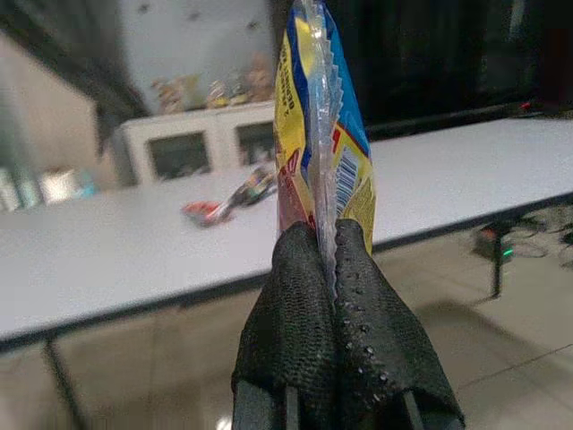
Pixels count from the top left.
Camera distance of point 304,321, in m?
0.061 meters

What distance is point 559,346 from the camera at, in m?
1.010 meters

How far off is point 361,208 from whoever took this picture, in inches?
4.7 inches

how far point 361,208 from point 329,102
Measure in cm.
3.8 centimeters

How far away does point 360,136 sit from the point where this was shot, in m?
0.112 meters

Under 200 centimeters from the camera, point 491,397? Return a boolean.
True

